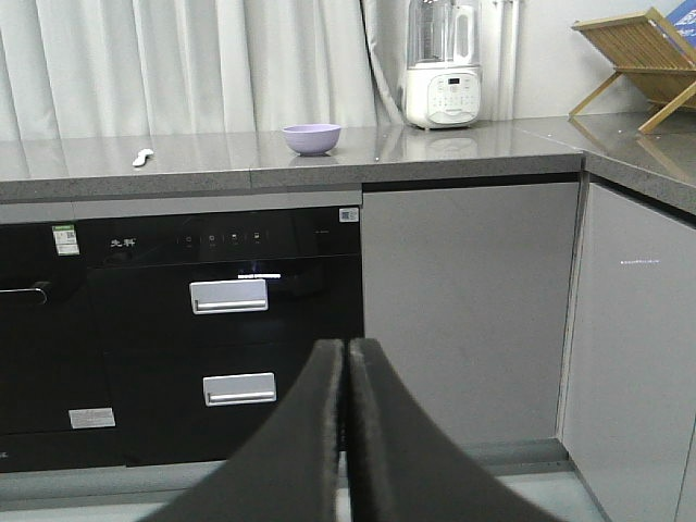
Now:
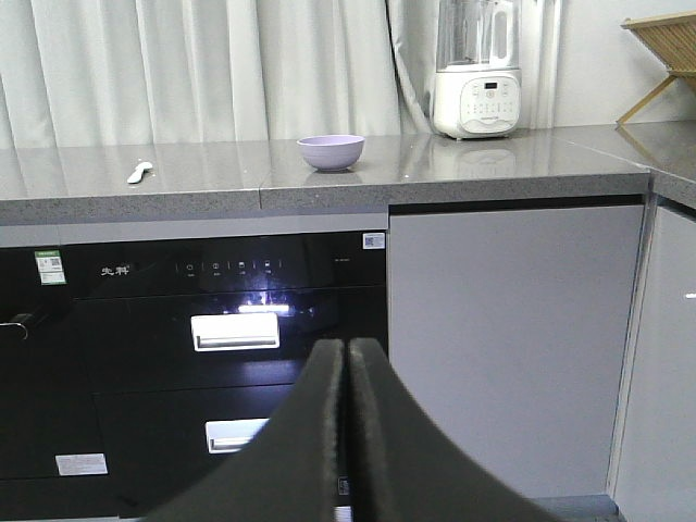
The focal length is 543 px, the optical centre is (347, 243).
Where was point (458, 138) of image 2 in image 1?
[426, 128]
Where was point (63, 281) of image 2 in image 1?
[77, 252]
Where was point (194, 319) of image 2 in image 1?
[192, 285]
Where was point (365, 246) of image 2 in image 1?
[342, 219]
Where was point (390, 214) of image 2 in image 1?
[363, 191]
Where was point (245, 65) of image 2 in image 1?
[233, 63]
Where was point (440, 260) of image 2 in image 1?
[407, 231]
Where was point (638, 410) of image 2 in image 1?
[578, 360]
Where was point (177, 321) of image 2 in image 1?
[178, 287]
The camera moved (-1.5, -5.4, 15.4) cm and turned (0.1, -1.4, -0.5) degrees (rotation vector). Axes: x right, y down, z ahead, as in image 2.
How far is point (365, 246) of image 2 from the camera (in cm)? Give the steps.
In image 1: (342, 219)
Lens distortion: small
Without the rotation = (342, 219) rotated by (-0.1, 1.4, 0.5) degrees = (355, 220)
Disparity in y = 220 - 246 = -26 px
Pixels from centre = 220 - 243 = -23 px
Depth = (focal length * move down - pixels from centre * move ahead) / disparity = (543 * (-5.4) - (-23) * 15.4) / (-26) = (-2932.2 - (-354.2)) / (-26) = -2578 / (-26) = 99.2 cm
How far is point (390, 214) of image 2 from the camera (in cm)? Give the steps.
In image 1: (363, 191)
Lens distortion: small
Without the rotation = (363, 191) rotated by (-0.1, 1.4, 0.5) degrees = (377, 192)
Disparity in y = 192 - 214 = -22 px
Pixels from centre = 192 - 243 = -51 px
Depth = (focal length * move down - pixels from centre * move ahead) / disparity = (543 * (-5.4) - (-51) * 15.4) / (-22) = (-2932.2 - (-785.4)) / (-22) = -2146.8 / (-22) = 97.6 cm
